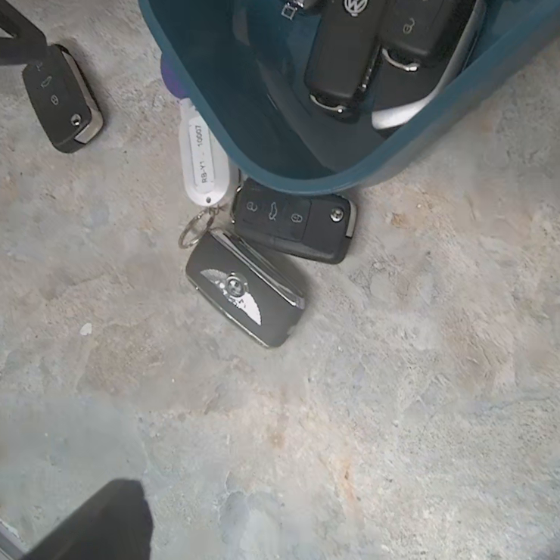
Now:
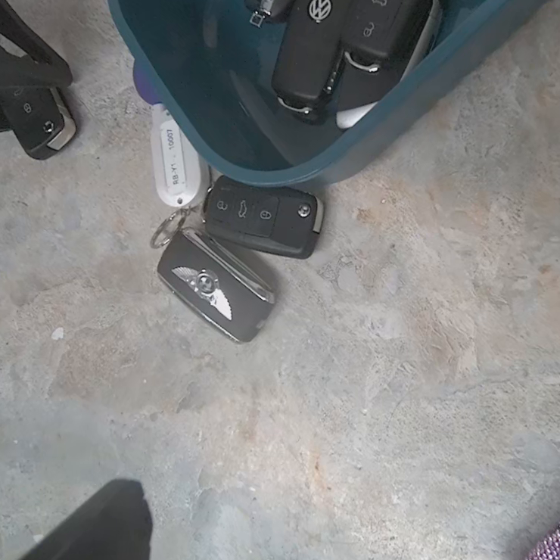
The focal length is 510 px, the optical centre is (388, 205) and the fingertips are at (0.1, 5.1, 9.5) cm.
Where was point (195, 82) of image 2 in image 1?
[224, 77]
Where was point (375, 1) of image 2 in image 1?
out of view
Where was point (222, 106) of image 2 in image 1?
[251, 103]
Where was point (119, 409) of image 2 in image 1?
[148, 408]
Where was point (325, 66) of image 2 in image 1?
[361, 64]
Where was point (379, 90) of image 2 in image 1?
[418, 91]
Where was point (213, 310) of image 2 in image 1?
[242, 314]
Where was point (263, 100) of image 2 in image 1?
[295, 98]
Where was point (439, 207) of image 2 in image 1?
[478, 214]
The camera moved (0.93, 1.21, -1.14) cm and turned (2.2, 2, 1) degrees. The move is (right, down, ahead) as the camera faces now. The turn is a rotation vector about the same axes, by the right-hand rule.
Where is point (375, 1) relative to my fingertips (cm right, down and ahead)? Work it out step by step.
Match in image 1: out of view, so can't triangulate
Estimated depth ≈ 24.6 cm
Right of the camera ≈ -0.6 cm
Down from the camera ≈ -9.2 cm
From the fingertips = (right, down, depth) - fingertips = (-0.6, -9.2, 24.6) - (0.1, 5.1, 9.5) = (-0.7, -14.3, 15.1) cm
Between the fingers? no
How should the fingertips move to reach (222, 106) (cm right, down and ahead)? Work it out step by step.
Match in image 1: (251, 103)
Lens distortion: small
Without the rotation = (251, 103) rotated by (-2.2, -2, -1) degrees = (231, 125)
Disparity in y = 125 - 106 = 19 px
Pixels from centre = 125 - 205 = -80 px
Depth = (focal length * move down - pixels from centre * move ahead) / disparity = (510 * 1.21 - (-80) * (-1.14)) / 19 = (617.1 - 91.2) / 19 = 525.9 / 19 = 27.7 cm
Right of the camera ≈ -9.1 cm
Down from the camera ≈ -5.0 cm
From the fingertips = (right, down, depth) - fingertips = (-9.1, -5.0, 27.7) - (0.1, 5.1, 9.5) = (-9.2, -10.1, 18.2) cm
Between the fingers? no
